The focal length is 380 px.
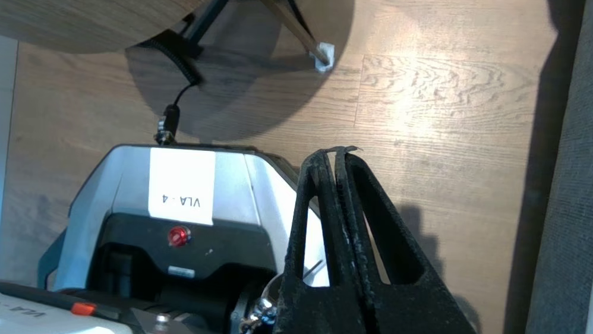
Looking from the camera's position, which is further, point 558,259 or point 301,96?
point 301,96

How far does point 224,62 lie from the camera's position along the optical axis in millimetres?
869

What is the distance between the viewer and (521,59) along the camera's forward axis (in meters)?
0.705

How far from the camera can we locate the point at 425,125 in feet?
2.486

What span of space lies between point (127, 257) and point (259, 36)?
0.534 meters

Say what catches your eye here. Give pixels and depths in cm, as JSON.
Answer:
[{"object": "bed", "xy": [573, 177], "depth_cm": 53.2}]

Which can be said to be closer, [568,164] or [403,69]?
[568,164]

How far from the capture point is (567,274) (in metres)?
0.514

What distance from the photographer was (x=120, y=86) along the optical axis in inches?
34.93

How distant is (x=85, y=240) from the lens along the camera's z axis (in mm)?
691

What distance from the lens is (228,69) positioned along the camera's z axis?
0.867 metres

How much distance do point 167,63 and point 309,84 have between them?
0.329 metres

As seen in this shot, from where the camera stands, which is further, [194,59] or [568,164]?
[194,59]

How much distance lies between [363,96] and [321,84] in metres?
0.093

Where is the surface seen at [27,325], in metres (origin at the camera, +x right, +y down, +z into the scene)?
(-0.211, 0.124, 0.290)

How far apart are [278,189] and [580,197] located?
39.5 centimetres

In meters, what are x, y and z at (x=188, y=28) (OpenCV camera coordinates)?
(-0.246, -0.314, 0.843)

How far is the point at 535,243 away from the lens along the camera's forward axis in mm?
734
